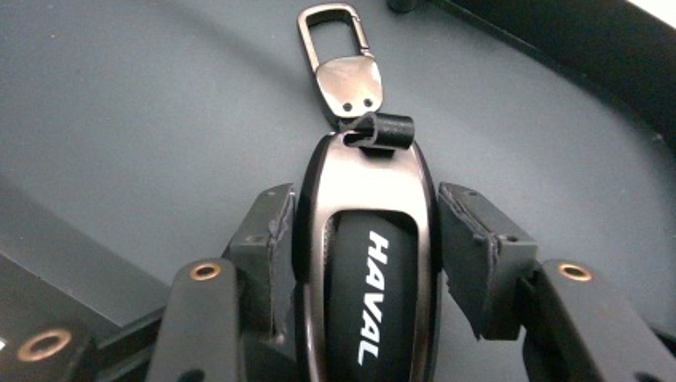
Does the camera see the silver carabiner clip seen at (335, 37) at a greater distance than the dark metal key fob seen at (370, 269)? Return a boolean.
true

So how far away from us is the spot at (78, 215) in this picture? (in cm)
11.0

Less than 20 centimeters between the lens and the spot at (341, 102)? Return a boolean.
true

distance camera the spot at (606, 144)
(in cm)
12.1

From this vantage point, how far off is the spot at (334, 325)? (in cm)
8.2

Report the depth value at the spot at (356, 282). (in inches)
3.3

